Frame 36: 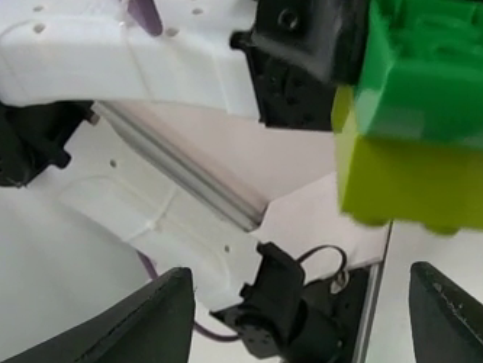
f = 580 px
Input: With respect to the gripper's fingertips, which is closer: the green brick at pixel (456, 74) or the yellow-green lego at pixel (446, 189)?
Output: The yellow-green lego.
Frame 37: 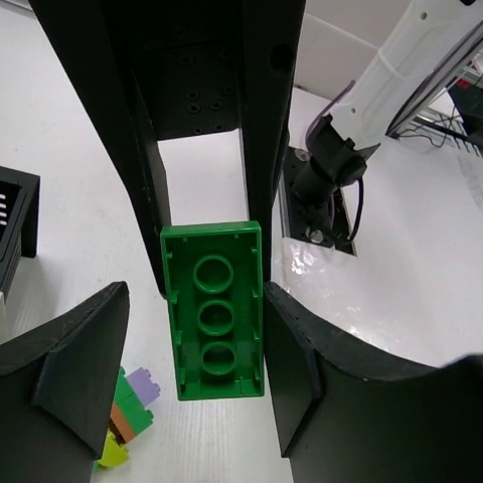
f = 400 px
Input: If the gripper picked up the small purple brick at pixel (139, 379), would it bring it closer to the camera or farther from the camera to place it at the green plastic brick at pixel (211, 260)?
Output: Closer.
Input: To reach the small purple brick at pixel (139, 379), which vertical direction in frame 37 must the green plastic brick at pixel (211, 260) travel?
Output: Down.
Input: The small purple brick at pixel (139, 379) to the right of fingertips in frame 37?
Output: No.
